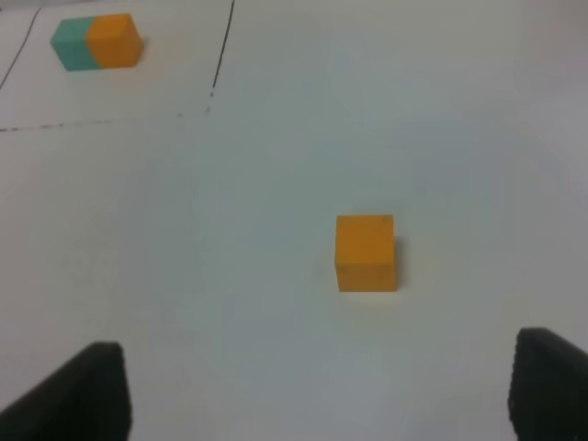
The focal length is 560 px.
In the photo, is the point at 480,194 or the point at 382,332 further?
the point at 480,194

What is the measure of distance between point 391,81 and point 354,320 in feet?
0.85

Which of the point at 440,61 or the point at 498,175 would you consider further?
the point at 440,61

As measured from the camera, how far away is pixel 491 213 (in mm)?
430

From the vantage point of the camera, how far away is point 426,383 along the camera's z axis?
354 mm

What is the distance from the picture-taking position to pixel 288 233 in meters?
0.44

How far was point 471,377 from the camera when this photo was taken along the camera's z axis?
1.160 ft

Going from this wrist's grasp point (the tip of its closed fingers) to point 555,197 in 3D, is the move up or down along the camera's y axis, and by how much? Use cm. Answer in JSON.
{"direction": "up", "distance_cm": 4.8}

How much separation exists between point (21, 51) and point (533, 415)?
68.7cm

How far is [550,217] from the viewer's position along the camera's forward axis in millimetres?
421

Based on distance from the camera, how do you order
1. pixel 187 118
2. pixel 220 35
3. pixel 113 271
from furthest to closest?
pixel 220 35
pixel 187 118
pixel 113 271

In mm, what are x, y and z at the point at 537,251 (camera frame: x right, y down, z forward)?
(173, 21, 404)

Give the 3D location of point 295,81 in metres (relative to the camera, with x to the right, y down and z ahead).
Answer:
(-0.001, -0.140, 0.559)

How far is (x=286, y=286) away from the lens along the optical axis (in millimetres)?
411

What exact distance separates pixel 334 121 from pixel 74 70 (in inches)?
11.86

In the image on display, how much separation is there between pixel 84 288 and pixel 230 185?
14.3 cm

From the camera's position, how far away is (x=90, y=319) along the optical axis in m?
0.41

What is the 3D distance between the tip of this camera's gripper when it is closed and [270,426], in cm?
25.0

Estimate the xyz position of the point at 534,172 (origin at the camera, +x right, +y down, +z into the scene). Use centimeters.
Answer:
(19.0, -3.9, 44.9)

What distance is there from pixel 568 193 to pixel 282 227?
8.70 inches

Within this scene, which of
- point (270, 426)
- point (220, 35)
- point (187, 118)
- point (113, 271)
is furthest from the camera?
point (220, 35)

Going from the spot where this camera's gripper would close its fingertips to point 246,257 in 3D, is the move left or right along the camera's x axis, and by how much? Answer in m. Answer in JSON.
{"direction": "left", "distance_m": 0.041}

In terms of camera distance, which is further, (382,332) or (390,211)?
(390,211)

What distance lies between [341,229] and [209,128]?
0.656 ft

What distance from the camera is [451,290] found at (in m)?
0.39

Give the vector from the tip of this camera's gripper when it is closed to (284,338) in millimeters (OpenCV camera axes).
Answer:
(-10, 51, 265)

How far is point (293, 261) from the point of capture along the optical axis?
0.42 meters
